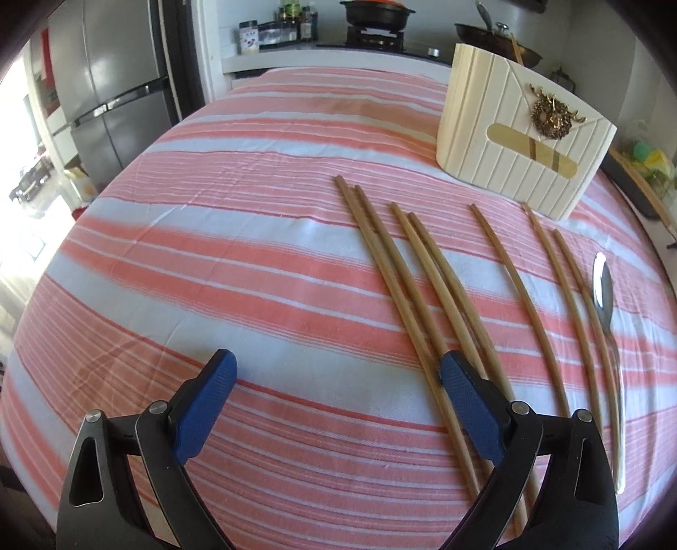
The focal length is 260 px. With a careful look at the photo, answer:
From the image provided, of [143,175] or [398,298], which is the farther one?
[143,175]

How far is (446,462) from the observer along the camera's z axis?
3.44 inches

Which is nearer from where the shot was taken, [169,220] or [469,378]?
[469,378]

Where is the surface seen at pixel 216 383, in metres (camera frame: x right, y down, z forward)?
(-0.047, 0.040, 0.088)

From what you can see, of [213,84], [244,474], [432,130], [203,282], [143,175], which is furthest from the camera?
[213,84]

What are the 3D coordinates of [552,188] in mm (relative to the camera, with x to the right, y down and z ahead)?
(197, -83, 165)

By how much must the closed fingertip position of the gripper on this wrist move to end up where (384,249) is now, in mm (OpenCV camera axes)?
(29, -53, 23)

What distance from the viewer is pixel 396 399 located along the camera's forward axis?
10.6 centimetres

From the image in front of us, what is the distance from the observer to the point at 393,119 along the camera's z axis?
27.2cm

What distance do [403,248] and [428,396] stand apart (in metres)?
0.088

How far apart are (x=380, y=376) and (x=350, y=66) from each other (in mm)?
667

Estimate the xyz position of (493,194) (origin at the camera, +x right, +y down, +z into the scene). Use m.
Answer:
(0.141, -0.077, 0.196)

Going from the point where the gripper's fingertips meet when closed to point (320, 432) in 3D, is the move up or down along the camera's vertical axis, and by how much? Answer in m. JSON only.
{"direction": "down", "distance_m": 0.029}

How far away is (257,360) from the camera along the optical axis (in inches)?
4.48

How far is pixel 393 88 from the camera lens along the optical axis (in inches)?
14.96

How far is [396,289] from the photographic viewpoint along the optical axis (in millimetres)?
138

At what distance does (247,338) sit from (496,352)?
12.8 cm

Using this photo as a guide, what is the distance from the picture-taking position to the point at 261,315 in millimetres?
127

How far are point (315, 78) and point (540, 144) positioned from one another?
44.5 centimetres

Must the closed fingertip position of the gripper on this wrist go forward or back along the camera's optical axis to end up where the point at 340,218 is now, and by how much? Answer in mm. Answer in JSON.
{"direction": "forward", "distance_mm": 37}

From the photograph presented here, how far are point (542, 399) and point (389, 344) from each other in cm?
9.8

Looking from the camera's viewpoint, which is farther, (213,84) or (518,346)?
(213,84)

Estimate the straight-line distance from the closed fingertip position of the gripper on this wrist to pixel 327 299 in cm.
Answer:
2.5

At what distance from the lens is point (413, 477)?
0.084 m

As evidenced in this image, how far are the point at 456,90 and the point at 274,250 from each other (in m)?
0.196

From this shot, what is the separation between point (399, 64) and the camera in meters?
0.449

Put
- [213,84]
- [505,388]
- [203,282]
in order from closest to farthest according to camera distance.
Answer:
[505,388]
[203,282]
[213,84]
